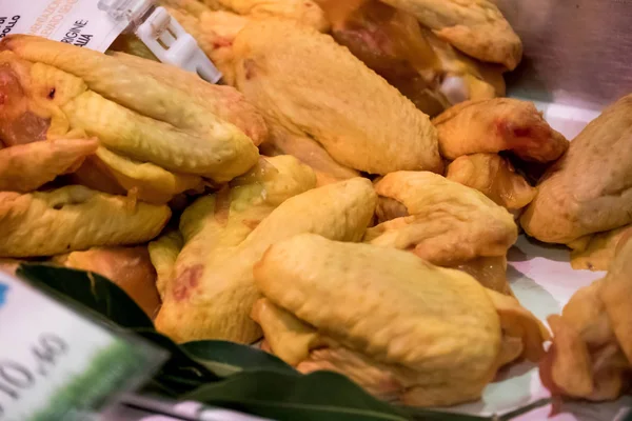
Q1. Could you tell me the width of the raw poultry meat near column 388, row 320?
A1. approx. 5.4cm

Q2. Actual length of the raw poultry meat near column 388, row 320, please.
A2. approx. 10.9cm

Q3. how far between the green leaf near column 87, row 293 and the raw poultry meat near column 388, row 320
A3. approx. 11.3cm

